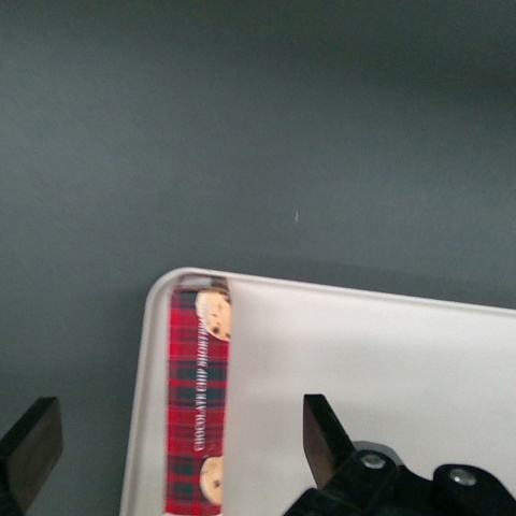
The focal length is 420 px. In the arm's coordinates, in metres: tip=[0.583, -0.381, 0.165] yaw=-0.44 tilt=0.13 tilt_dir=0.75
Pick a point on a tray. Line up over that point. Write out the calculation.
Tray: at (400, 366)
Going straight down, the gripper lands at: (180, 357)
Gap right in the picture ≈ 0.165 m
Gap up in the picture ≈ -0.034 m
Picture right, in the arm's axes = (cos(yaw), sin(yaw)) = (cos(-0.44), sin(-0.44)) = (0.905, -0.426)
Picture up, in the arm's axes = (-sin(yaw), cos(yaw)) = (0.426, 0.905)
Move = gap right × picture right + gap up × picture up = 0.165 × (0.905, -0.426) + (-0.034) × (0.426, 0.905) = (0.135, -0.101) m
New position = tip + move = (0.583, -0.381) + (0.135, -0.101) = (0.718, -0.482) m
Length of the move = √(0.135² + (-0.101)²) = 0.169 m
Lined up before the move (within 0.02 m)? 0.169 ≥ 0.02, so no
